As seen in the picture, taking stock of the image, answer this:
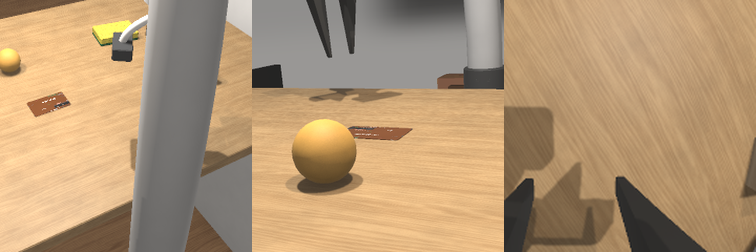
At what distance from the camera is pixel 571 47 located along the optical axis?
17.6 cm

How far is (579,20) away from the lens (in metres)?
0.174

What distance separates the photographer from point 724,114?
0.213 m

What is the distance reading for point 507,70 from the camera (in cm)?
17.0

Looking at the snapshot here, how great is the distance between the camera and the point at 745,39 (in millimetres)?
205

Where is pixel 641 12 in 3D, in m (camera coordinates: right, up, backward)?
(0.012, 0.090, -0.182)

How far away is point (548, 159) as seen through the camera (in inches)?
7.50

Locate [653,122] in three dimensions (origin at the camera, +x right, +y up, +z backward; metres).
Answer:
(0.019, 0.003, -0.201)

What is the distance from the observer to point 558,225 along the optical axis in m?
0.205

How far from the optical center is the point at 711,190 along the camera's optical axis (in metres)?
0.227

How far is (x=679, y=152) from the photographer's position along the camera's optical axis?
211 millimetres
